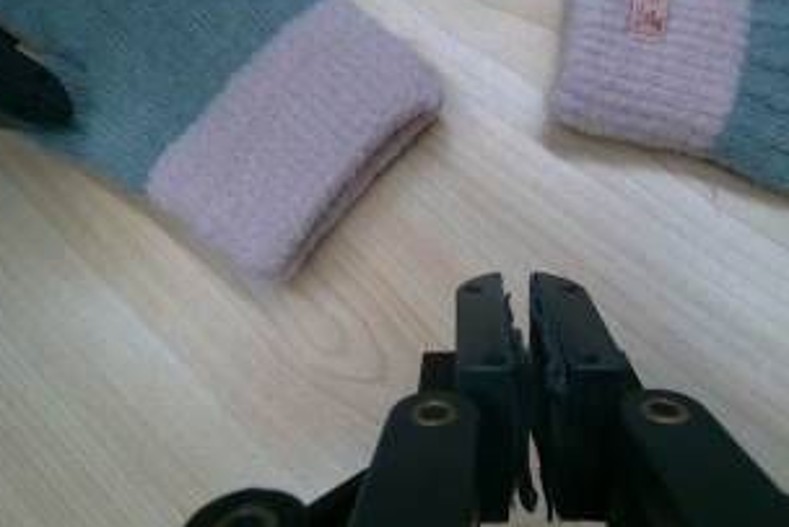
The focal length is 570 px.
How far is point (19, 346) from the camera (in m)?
0.166
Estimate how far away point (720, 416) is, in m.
0.150
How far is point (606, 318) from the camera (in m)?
0.157
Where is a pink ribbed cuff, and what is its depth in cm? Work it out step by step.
Position in the image: (323, 107)
Endpoints: (206, 237), (388, 34)
Apparent size = √((388 - 206)² + (237 - 34)²) = 273 px
True size ≈ 7.8 cm
Depth = focal length × true size / apparent size = 570 × 7.8 / 273 = 16.3 cm
